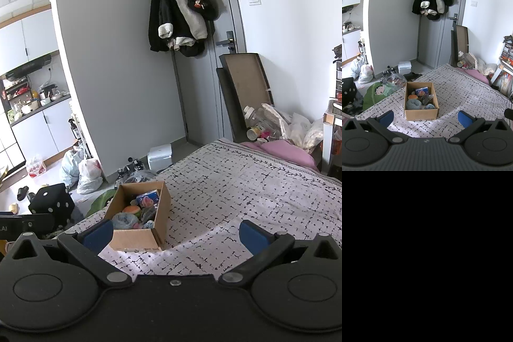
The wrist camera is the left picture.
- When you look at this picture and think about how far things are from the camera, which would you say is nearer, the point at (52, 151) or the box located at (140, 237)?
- The box located at (140, 237)
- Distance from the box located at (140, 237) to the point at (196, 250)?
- 14.1 centimetres
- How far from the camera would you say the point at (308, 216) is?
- 43.1 centimetres
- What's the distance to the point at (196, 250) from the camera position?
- 45.4 centimetres
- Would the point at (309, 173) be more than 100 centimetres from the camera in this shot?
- Nope
